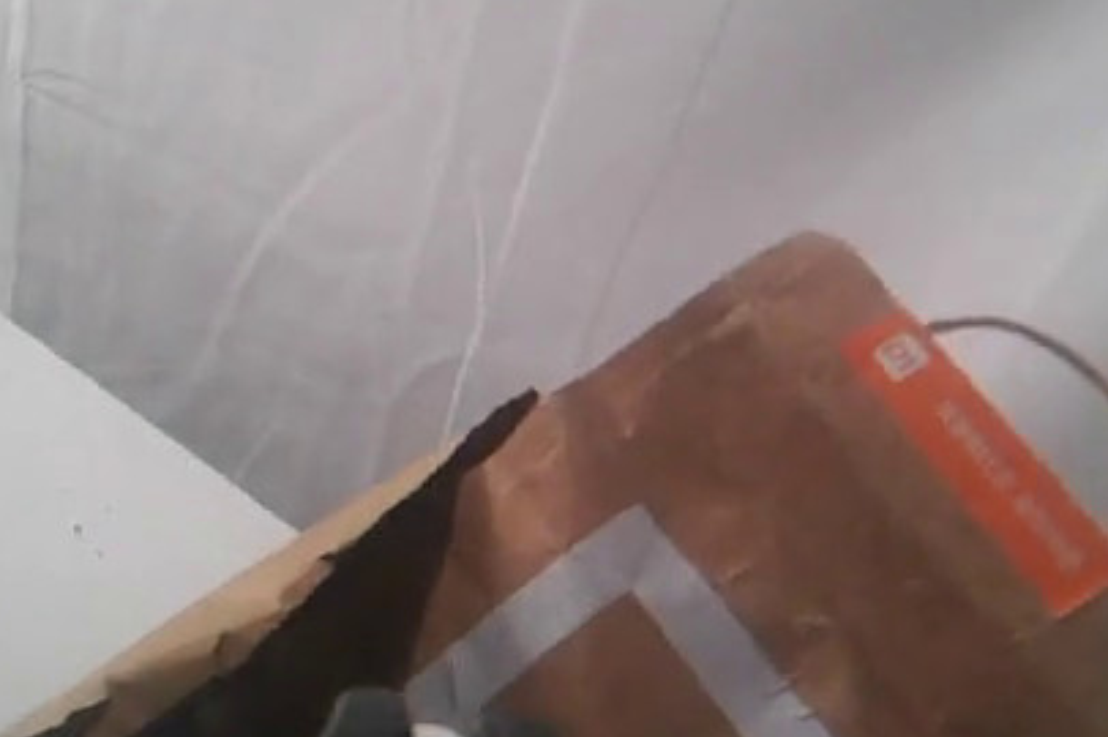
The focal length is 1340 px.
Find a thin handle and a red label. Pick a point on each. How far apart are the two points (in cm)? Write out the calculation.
Thin handle: at (1062, 350), depth: about 49.8 cm
Red label: at (972, 446), depth: about 25.8 cm
Offset in the image plane: about 13.1 cm
Depth offset = 49.8 - 25.8 = 24.0 cm
Total distance = sqrt(offset in the image plane^2 + depth offset^2) = sqrt(13.1^2 + 24.0^2) = 27.3 cm
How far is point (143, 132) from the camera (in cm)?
77.1
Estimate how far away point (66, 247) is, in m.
0.85
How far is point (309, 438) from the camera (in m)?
0.79
